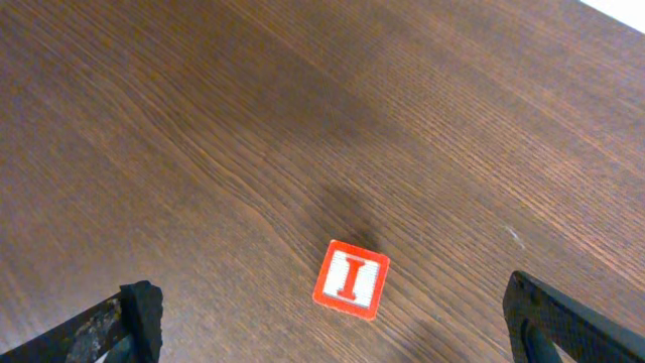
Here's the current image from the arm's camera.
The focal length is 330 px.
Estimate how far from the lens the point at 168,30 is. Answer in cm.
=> 24.0
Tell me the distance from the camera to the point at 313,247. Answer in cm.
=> 19.4
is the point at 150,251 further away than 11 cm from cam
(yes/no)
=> yes
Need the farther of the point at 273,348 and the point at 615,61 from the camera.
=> point at 615,61
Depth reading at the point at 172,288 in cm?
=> 19.3
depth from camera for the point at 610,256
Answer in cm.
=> 18.2
